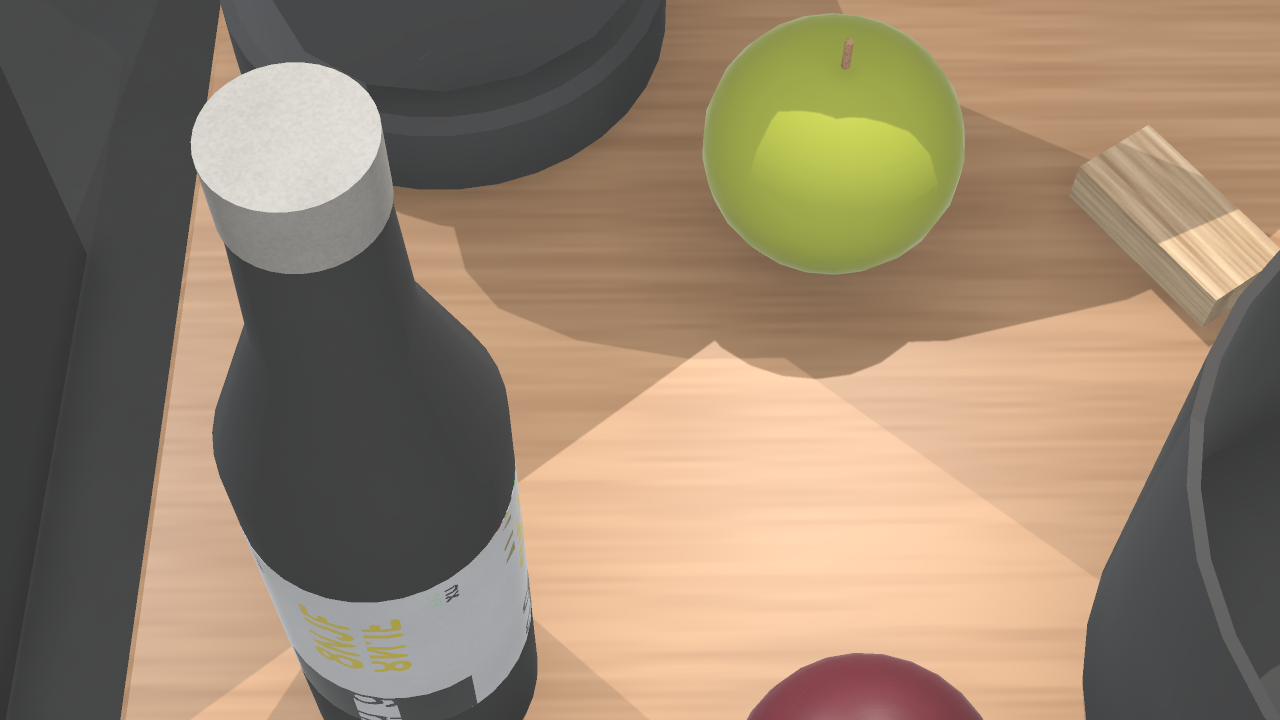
What's the z-distance of the point at column 625, row 90 from the camera in cm?
56.2 centimeters

Give me the depth of the block at column 1173, row 223. Use cm.
53.8 centimeters

Is the bottle at column 360, row 418 less than 50 centimeters from the camera?
yes

which is nearer, the point at column 418, row 646 or the point at column 897, row 50
the point at column 418, row 646

Can you tell me which is farther away, the point at column 1093, row 247 or the point at column 6, row 578?
the point at column 6, row 578

the camera and the point at column 427, row 620 more than 70 centimeters apart?
no

Please estimate how far the block at column 1173, row 223 lies from the bottle at column 360, row 418. Use cm.
30.6 centimeters

camera to the point at column 181, row 256 distance pls
Use cm.
147.1 centimeters

